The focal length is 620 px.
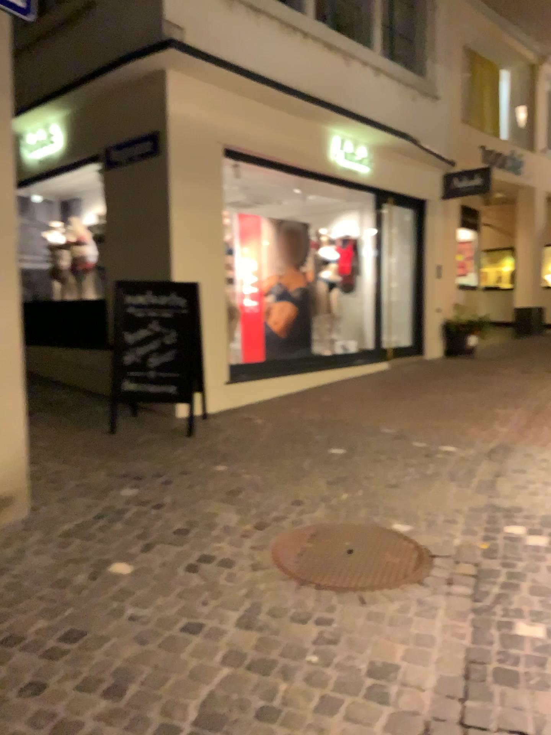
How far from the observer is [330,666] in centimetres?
203

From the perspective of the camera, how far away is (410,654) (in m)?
2.09

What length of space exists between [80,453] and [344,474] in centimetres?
184

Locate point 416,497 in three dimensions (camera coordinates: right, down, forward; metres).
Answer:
(0.82, 0.80, 3.59)

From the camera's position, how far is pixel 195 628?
226 centimetres

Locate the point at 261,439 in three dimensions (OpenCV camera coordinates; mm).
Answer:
(-101, 610, 4730)

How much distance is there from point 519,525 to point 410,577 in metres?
0.81

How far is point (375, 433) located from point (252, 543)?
2121mm

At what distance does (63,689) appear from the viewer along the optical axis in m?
1.93

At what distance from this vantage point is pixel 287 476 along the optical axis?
3.93 metres

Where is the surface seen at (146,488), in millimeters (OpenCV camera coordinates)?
(-764, 768, 3697)

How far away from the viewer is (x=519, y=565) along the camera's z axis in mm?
2686

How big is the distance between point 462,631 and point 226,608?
88cm

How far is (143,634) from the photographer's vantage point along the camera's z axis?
7.28ft

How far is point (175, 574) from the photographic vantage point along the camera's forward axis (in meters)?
2.67

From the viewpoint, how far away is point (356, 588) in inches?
101

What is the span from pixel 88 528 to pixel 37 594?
0.63m
